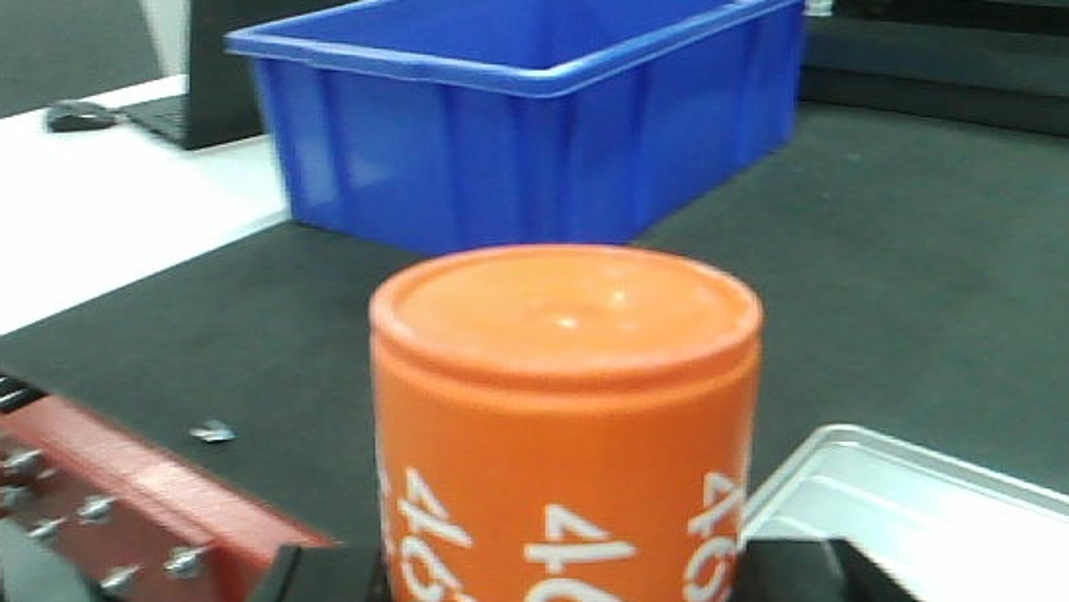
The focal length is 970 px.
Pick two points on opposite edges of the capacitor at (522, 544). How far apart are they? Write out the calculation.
Physical size ~ 3.9 cm
Opposite edges: (384, 544), (737, 544)
Size in pixels = 737 - 384 = 353 px
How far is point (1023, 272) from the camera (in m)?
0.747
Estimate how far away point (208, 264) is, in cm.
85.5
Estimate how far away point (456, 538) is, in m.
0.097
